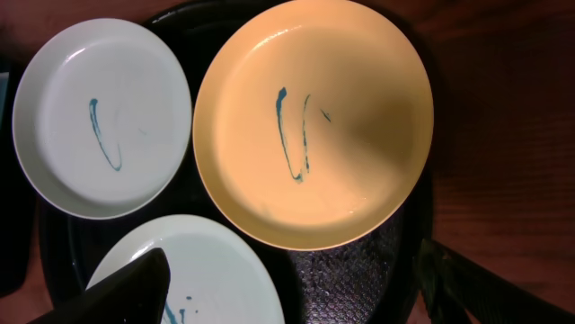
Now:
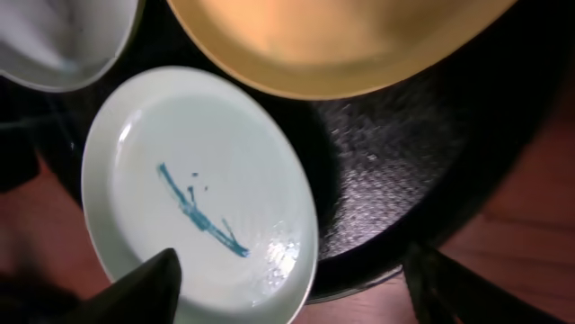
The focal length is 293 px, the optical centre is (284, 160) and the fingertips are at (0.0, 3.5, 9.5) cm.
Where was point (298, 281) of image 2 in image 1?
out of view
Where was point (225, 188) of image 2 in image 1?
[213, 312]
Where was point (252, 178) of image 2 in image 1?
[237, 304]
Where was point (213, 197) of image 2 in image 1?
[201, 320]
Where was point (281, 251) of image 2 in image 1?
out of view
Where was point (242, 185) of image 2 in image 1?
[228, 310]
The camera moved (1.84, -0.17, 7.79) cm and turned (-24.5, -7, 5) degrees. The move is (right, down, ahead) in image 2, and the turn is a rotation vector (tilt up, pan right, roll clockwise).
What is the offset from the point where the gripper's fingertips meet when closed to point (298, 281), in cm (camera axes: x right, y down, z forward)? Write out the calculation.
Match in image 1: out of view, so can't triangulate
Depth by eye ≈ 16.9 cm
Right of the camera = (x − centre x) × depth / focal length = (298 − 284) × 16.9 / 293 = 0.8 cm
Down from the camera = (y − centre y) × depth / focal length = (281 − 160) × 16.9 / 293 = 7.0 cm
Offset = (right, down, depth) − fingertips = (0.8, 7.0, 16.9) − (0.0, 3.5, 9.5) = (0.8, 3.5, 7.4) cm
Between the fingers? no
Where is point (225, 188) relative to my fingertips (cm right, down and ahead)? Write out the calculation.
Match in image 1: (213, 312)
Lens distortion: small
Corrected for the turn = (213, 312) rotated by (24.5, 7, -5) degrees = (263, 177)
Disparity in x = 263 − 225 = 38 px
Pixels from centre = 263 − 284 = -21 px
Depth = (focal length × move right − pixels from centre × move ahead) / disparity = (293 × 1.84 − (-21) × 7.79) / 38 = (539.12 − (-163.59)) / 38 = 702.71 / 38 = 18.5 cm
Right of the camera = (x − centre x) × depth / focal length = (225 − 284) × 18.5 / 293 = -3.7 cm
Down from the camera = (y − centre y) × depth / focal length = (188 − 160) × 18.5 / 293 = 1.8 cm
Offset = (right, down, depth) − fingertips = (-3.7, 1.8, 18.5) − (0.0, 3.5, 9.5) = (-3.7, -1.7, 9.0) cm
Between the fingers? no
